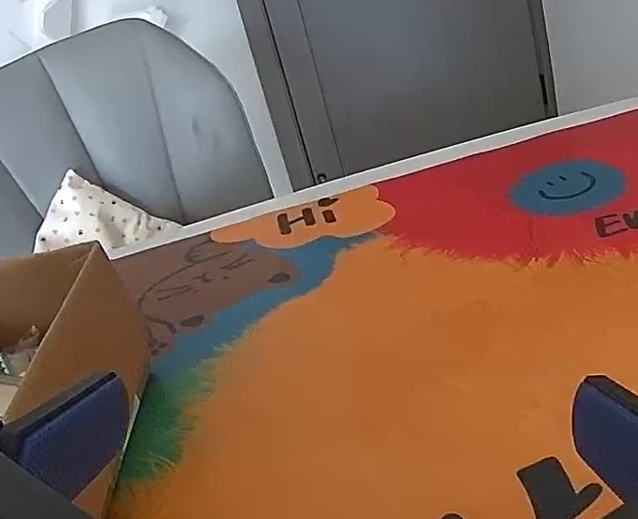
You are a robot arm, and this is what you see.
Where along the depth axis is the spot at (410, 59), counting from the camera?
The depth is 198.8 cm.

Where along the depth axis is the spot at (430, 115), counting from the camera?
The depth is 207.7 cm.

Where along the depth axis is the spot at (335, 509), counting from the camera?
The depth is 32.3 cm.

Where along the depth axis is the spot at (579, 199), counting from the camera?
The depth is 50.2 cm.

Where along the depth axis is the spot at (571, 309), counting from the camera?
The depth is 40.0 cm.

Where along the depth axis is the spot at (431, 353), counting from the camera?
The depth is 40.4 cm.

